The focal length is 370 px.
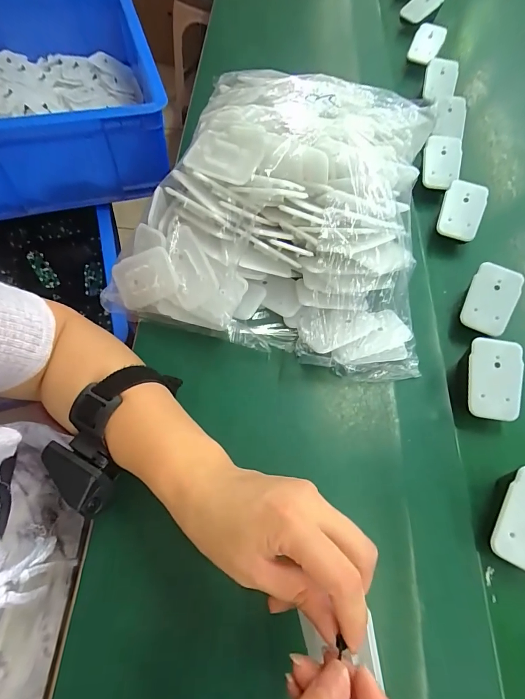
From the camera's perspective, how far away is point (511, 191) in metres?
0.468

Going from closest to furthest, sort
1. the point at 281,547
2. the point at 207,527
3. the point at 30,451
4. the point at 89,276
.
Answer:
the point at 281,547 < the point at 207,527 < the point at 30,451 < the point at 89,276

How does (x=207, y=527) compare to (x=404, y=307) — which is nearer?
(x=207, y=527)

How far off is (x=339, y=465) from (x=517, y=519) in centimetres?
13.3

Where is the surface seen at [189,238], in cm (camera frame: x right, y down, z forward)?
(-6.5, -9.9, 32.5)

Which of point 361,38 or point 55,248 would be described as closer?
point 55,248

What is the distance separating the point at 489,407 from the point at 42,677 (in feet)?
1.384

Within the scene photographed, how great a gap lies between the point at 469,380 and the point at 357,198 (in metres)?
0.185

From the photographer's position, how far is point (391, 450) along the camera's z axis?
0.316m

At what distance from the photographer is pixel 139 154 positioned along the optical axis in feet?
1.713

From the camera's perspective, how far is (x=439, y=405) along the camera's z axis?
0.334 m

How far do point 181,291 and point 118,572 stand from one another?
22.8 cm

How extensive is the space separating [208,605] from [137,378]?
0.175 metres

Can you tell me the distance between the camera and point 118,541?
0.911 ft

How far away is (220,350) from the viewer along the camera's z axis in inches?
13.48

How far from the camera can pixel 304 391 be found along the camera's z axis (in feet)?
1.111

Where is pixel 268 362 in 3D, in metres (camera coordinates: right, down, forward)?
(0.005, 0.012, 0.344)

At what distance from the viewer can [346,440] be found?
1.061 feet

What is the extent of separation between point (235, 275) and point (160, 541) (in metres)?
0.229

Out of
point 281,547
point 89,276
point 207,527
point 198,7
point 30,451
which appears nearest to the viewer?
point 281,547

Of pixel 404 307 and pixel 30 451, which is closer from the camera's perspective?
pixel 404 307

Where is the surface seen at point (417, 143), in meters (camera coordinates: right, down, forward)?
(0.160, -0.214, 0.379)

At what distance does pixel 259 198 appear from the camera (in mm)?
325
